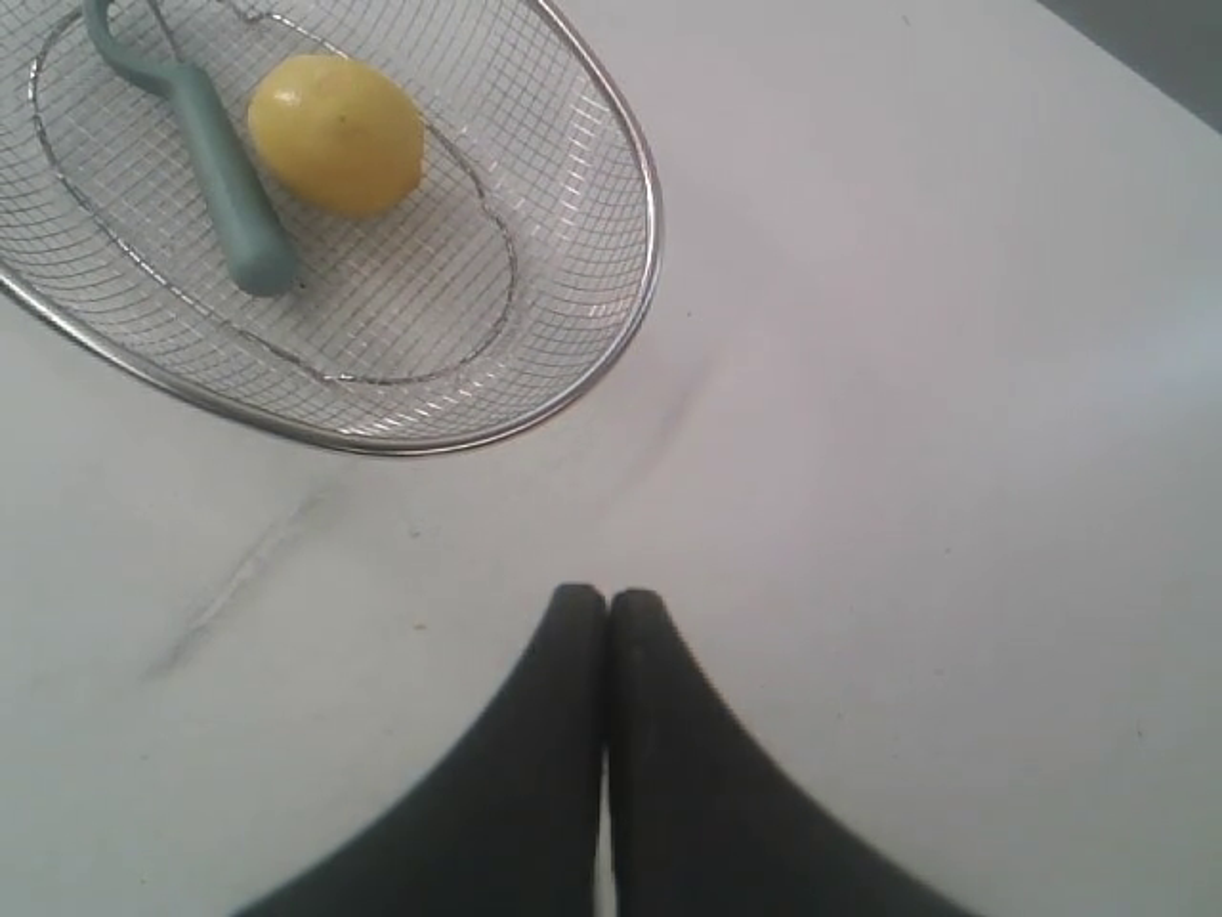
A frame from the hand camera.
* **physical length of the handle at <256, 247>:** 9.9 centimeters.
